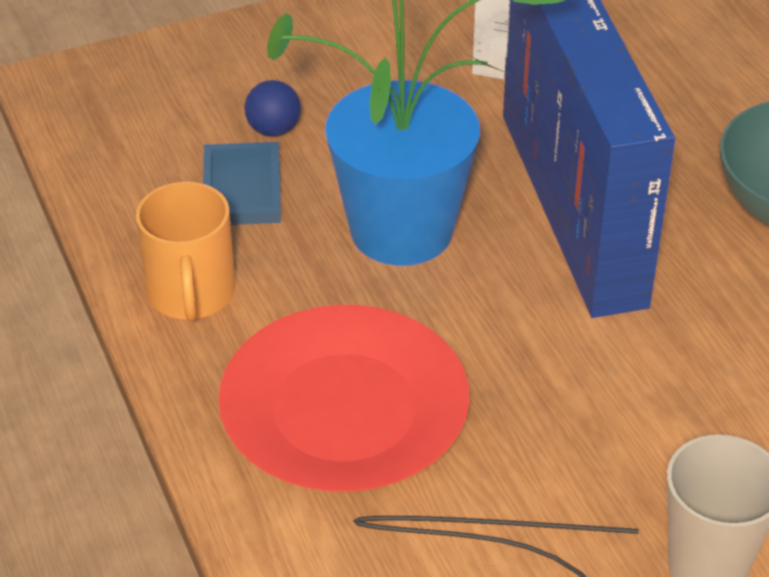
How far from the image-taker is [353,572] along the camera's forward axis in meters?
1.376

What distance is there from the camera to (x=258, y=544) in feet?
4.580

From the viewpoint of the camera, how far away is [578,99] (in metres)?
1.504

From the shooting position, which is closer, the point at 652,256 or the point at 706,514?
the point at 706,514

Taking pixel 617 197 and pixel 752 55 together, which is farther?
pixel 752 55

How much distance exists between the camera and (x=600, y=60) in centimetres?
151.6

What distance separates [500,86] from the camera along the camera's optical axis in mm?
1816

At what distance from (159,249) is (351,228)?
0.648 feet

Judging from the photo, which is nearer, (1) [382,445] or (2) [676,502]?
(2) [676,502]

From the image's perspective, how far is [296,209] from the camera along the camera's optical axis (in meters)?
1.680

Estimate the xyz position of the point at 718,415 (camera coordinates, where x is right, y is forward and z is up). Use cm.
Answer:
(28.5, 149.2, -10.9)

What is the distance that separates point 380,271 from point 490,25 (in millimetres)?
320

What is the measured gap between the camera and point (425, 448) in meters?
1.448

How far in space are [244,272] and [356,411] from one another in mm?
203

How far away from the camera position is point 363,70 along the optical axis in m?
1.835

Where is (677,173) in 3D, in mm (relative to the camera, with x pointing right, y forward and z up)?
(288, 1717, 113)

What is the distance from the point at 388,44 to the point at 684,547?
747 mm
